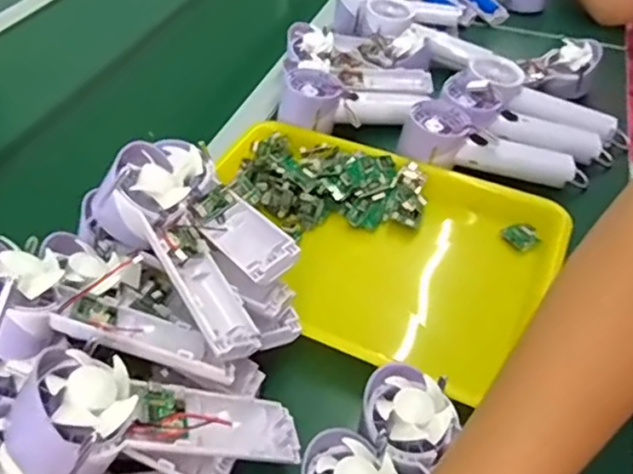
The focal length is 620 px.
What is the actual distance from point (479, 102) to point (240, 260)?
352 mm

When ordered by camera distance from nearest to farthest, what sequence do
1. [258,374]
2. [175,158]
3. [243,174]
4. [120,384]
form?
1. [120,384]
2. [258,374]
3. [175,158]
4. [243,174]

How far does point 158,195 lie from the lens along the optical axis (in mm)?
441

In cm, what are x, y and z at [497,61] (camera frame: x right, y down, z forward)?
(20.3, -19.8, 71.0)

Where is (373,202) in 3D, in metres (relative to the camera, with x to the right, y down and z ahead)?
(0.054, -0.032, 0.590)

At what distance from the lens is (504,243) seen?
581mm

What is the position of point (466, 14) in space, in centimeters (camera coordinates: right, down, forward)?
(21.1, -31.3, 88.5)

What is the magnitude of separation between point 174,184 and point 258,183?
0.15 metres

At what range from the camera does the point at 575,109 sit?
0.68 m

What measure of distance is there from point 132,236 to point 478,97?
40.6 cm

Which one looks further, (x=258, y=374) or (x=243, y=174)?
(x=243, y=174)

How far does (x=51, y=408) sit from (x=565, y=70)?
0.68m

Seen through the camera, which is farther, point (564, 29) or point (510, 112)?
point (564, 29)

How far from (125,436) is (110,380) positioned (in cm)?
3.3

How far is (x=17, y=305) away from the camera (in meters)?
0.34

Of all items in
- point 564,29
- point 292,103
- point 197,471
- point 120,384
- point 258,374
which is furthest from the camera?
point 564,29

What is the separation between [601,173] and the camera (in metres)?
0.67

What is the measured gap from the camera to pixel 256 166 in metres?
0.59

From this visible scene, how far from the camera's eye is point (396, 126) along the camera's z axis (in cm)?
68.1

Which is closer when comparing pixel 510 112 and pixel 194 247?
pixel 194 247

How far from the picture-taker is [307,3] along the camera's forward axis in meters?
1.95

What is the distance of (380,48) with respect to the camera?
30.76 inches

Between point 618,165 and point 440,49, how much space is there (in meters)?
0.25
